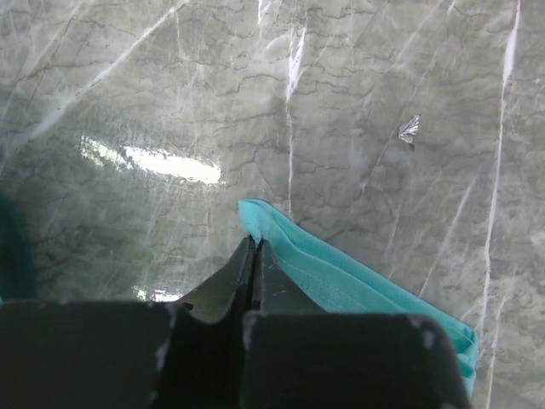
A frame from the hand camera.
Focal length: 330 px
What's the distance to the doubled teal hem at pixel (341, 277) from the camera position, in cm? Approx. 15.7 centimetres.
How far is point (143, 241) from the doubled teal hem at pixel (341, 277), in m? Approx. 0.092 metres.
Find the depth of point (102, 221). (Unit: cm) Approx. 14.8 centimetres.
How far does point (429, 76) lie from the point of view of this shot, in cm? Approx. 15.0 centimetres.
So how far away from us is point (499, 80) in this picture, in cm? Approx. 15.3 centimetres.
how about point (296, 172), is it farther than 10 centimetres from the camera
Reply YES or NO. YES.
